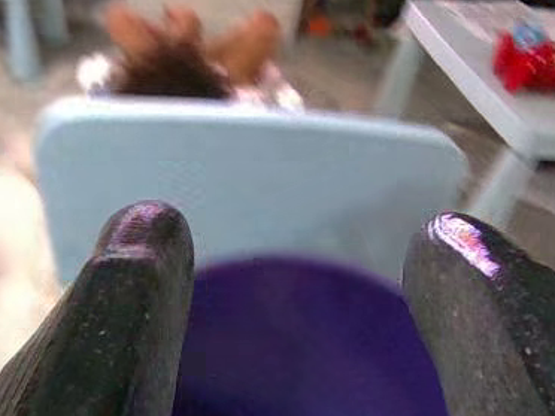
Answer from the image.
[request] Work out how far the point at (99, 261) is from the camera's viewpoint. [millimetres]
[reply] 73 millimetres, roughly.
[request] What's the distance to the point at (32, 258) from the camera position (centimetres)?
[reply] I'd say 114.9 centimetres.
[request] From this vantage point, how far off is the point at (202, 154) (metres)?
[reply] The point at (202, 154) sits about 0.495 metres away.
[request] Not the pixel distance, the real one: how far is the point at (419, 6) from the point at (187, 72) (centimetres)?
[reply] roughly 57.9 centimetres
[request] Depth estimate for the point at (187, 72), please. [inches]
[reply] Maybe 35.8 inches.
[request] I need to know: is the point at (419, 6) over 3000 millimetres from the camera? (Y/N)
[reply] N
